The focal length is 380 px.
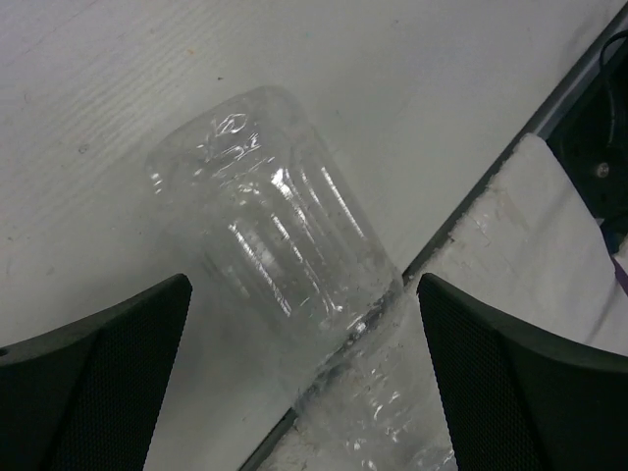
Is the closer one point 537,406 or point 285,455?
point 537,406

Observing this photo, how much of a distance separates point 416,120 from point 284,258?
9.8 centimetres

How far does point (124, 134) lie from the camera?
14.8 centimetres

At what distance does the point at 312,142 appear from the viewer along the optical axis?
176 millimetres

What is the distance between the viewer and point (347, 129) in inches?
7.15

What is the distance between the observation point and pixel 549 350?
0.241 ft

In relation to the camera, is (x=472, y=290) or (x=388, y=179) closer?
(x=388, y=179)

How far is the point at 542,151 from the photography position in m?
0.224

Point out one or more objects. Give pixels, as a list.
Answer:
- clear bottle (285, 265)

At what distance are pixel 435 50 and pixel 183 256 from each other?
160mm

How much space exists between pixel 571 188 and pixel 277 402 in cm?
21.4

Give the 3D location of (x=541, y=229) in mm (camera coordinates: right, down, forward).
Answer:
(134, -6, 230)

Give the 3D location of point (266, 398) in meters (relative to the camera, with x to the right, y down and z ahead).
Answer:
(-0.026, 0.076, 0.182)

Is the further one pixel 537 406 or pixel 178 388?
pixel 178 388

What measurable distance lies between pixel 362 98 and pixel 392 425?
0.561 ft

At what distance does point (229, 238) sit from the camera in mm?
167

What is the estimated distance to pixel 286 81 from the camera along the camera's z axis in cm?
16.9

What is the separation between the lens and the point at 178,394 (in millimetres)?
167
